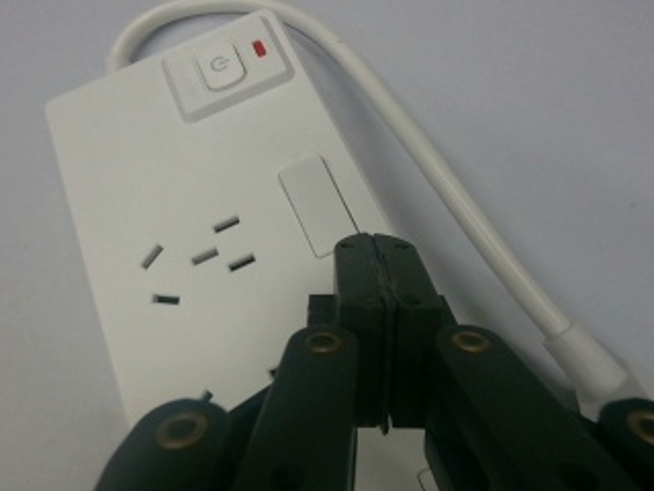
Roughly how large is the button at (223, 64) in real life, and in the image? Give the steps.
Physical size: about 1.3 cm
Opposite edges: (202, 75), (239, 56)
Apparent size = sqrt((239 - 202)^2 + (75 - 56)^2) = 42 px
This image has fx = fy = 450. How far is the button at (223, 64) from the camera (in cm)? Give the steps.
Distance = focal length * physical size / apparent size = 450 * 1.3 / 42 = 13.9 cm
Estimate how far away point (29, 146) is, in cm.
17.4
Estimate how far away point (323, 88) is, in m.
0.169
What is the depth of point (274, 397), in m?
0.061
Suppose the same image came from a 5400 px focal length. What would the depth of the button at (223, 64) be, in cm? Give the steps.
Distance = focal length * physical size / apparent size = 5400 * 1.3 / 42 = 167.1 cm
